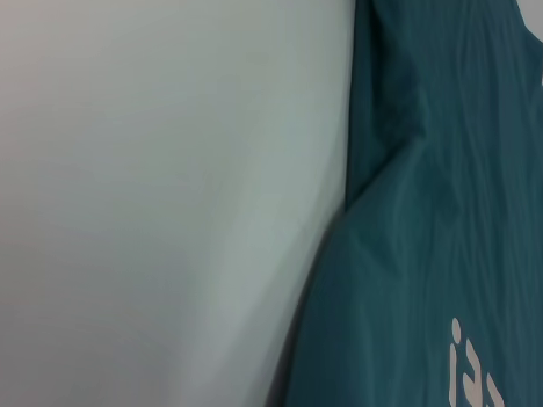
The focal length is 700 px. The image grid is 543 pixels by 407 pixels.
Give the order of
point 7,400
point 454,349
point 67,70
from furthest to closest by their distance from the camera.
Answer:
point 454,349 > point 67,70 > point 7,400

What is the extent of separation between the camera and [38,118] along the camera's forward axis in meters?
0.140

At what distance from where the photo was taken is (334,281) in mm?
228

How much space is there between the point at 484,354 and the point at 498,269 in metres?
0.080

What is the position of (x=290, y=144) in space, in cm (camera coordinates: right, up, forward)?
(0.6, 2.0, 23.8)

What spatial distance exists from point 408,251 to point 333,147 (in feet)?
0.220

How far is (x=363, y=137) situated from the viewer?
0.289 meters

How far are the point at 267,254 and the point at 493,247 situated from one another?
0.963 feet

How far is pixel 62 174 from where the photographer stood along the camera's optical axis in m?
0.142

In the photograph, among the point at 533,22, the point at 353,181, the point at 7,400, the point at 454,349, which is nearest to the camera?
the point at 7,400

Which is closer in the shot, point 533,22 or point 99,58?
point 99,58

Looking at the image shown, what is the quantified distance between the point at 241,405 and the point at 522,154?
19.19 inches

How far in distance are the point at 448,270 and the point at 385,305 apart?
131 millimetres

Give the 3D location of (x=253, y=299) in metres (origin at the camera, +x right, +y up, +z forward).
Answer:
(-0.005, -0.027, 0.199)

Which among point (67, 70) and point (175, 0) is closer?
point (67, 70)

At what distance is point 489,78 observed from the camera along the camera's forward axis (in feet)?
1.795

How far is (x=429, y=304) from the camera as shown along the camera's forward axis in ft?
1.085

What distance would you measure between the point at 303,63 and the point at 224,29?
0.054 metres

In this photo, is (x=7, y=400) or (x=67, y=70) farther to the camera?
(x=67, y=70)

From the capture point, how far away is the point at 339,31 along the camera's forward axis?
0.970ft

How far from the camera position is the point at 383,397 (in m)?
0.237

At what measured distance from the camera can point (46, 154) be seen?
0.140 metres

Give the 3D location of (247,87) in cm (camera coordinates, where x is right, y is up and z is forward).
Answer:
(-0.7, 3.6, 21.7)
